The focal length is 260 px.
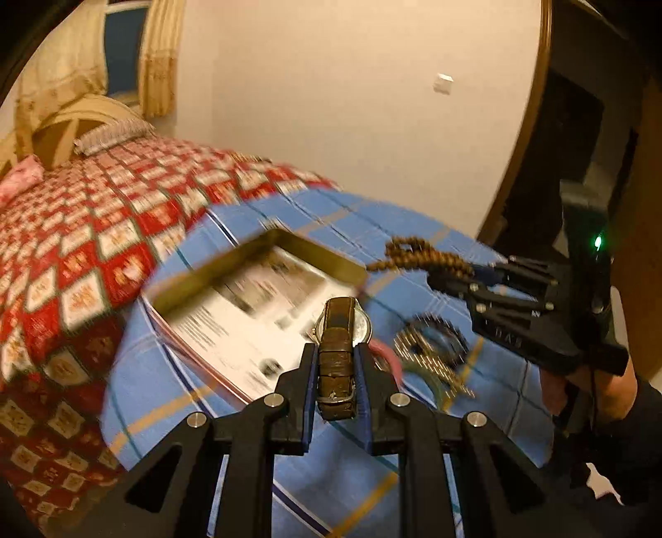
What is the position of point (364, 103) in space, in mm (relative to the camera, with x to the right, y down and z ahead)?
(171, -1014, 1150)

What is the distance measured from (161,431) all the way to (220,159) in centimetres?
76.8

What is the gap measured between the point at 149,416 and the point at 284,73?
1891 mm

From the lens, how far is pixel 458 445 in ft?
0.189

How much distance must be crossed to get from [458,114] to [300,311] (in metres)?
1.273

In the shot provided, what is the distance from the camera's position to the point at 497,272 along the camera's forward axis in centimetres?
18.9

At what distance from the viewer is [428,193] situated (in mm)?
1251

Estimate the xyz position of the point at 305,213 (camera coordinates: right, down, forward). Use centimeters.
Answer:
(-5.0, -12.9, 44.1)

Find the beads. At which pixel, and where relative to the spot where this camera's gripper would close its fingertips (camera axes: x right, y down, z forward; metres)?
(414, 257), offset (0.068, -0.058, 0.074)

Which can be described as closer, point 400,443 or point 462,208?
point 400,443

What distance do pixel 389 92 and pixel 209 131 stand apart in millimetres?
1752

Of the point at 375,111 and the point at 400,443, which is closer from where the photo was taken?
the point at 400,443

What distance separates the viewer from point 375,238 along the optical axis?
1.383 ft

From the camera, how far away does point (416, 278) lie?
36.1 cm

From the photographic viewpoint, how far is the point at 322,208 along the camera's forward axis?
46.2 cm

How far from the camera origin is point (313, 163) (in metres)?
1.528

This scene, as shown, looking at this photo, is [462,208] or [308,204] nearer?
[308,204]

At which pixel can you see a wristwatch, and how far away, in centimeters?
(336, 331), 12.3 centimeters

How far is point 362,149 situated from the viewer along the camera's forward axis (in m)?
1.311
